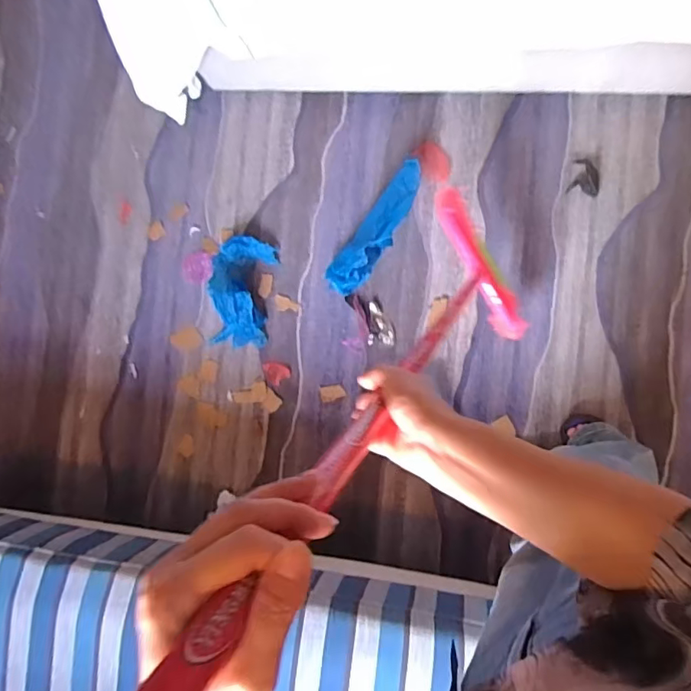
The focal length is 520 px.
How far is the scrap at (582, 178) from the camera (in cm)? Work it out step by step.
Edges: (588, 158), (588, 196)
Physical size ≈ 9.1 cm
Size in the image = 196 - 158 = 38 px
Depth = focal length · physical size / size in the image = 520 · 9.1 / 38 = 124.5 cm
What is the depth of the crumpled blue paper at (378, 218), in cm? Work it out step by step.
Edges: (419, 161), (330, 287)
Physical size ≈ 37.1 cm
Size in the image = √((419 - 330)² + (287 - 161)²) = 154 px
Depth = focal length · physical size / size in the image = 520 · 37.1 / 154 = 125.3 cm
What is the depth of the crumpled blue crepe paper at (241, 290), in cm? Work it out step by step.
Edges: (248, 234), (232, 345)
Physical size ≈ 28.4 cm
Size in the image = √((248 - 232)² + (345 - 234)²) = 112 px
Depth = focal length · physical size / size in the image = 520 · 28.4 / 112 = 131.9 cm
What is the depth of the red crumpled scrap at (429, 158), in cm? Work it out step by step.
Edges: (422, 142), (447, 180)
Physical size ≈ 11.3 cm
Size in the image = √((447 - 422)² + (180 - 142)²) = 45 px
Depth = focal length · physical size / size in the image = 520 · 11.3 / 45 = 130.6 cm
